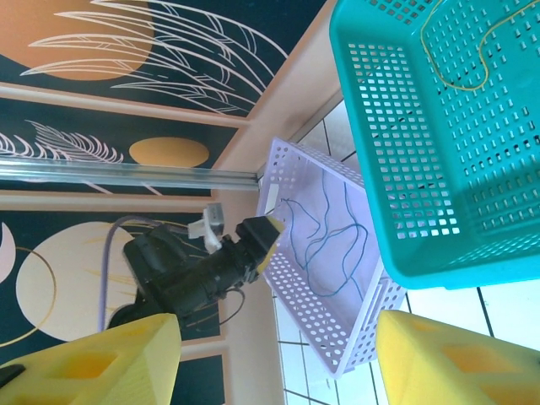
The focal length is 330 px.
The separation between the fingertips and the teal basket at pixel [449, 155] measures 364 millimeters.
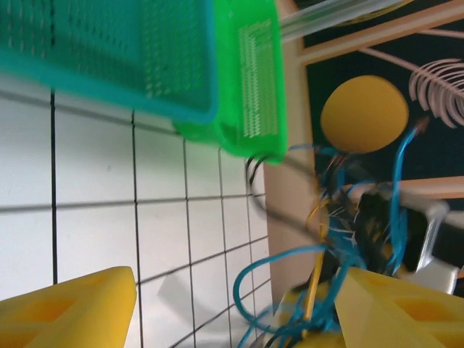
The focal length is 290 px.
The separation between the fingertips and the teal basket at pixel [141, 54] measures 361 millimeters.
